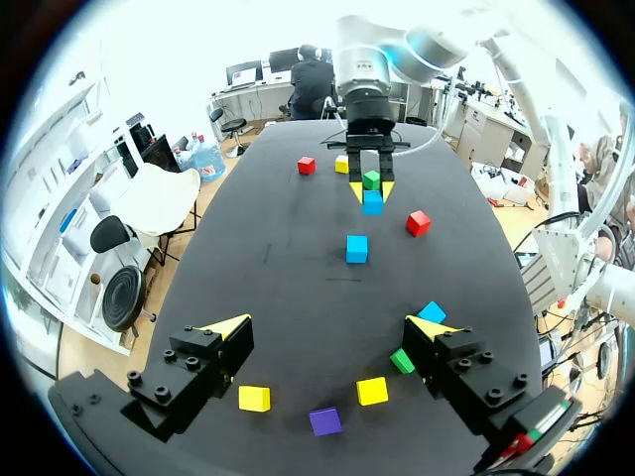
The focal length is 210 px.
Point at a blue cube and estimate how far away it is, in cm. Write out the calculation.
Location: (355, 242)
Opposite edges: (357, 235), (357, 263)
Apparent span = 263 - 235 = 28 px
Physical span ≈ 4.2 cm
Distance = focal length × physical span / apparent span = 210 × 4.2 / 28 = 31.5 cm
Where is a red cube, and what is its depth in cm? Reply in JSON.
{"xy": [418, 223], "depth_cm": 33.1}
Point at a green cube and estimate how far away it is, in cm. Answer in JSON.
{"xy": [400, 359], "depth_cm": 20.6}
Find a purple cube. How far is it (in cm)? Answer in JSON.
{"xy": [324, 420], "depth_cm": 16.4}
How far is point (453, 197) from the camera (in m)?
0.417
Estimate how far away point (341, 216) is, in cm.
38.9
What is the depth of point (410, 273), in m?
0.309
